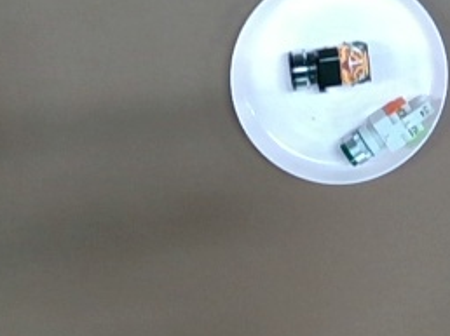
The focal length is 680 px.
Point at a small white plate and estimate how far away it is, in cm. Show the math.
Pixel: (327, 7)
Edge pixels: (262, 153), (414, 0)
Size in pixels = sqrt((414 - 262)**2 + (153 - 0)**2) = 216 px
True size ~ 18.5 cm
Depth = focal length * true size / size in pixels = 680 * 18.5 / 216 = 58.2 cm
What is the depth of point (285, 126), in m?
0.60
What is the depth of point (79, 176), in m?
0.62
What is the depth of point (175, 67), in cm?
59.9
